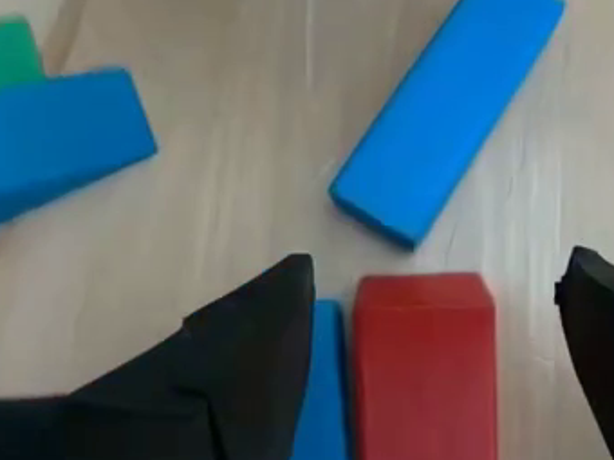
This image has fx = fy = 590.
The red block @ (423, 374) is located 2.1 centimeters from the end effector's fingertips.
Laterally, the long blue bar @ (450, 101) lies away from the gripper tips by 0.6 centimeters right.
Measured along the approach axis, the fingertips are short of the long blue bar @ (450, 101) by 4.5 centimeters.
